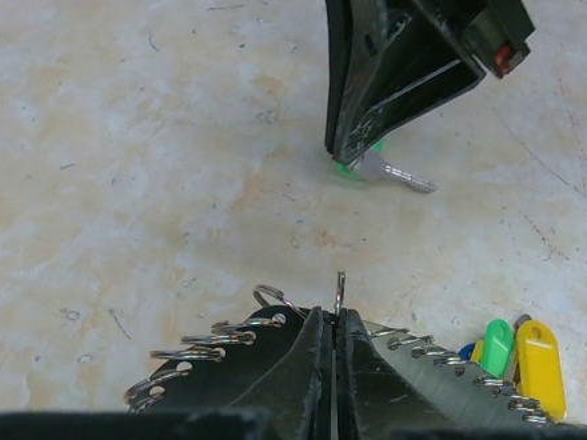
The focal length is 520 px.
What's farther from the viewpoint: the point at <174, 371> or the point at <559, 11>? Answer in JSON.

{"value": "point at <559, 11>"}

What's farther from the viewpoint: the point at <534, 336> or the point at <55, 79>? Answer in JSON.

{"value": "point at <55, 79>"}

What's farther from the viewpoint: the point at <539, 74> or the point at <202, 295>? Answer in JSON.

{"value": "point at <539, 74>"}

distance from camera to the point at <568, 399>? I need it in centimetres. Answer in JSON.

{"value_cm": 22.5}

